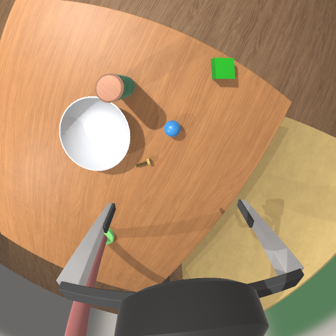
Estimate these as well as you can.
Question: Is the ball within 28 mm of the gripper's line of approach?
A) No
B) Yes
Answer: B

Question: Estimate how far from the lens the ball is.
A) 1548 mm
B) 411 mm
C) 3006 mm
D) 797 mm
Answer: B

Question: Given the gripper's current pointing direction, how far ahead of the fingertips is the bowl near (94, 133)?
A) 317 mm
B) 185 mm
C) 108 mm
Answer: A

Question: what sideways move puts the gripper in line with the bowl?
A) left 195 mm
B) right 195 mm
Answer: A

Question: What lateral offset separates the can from the gripper's fingertips?
A) left 97 mm
B) right 97 mm
Answer: A

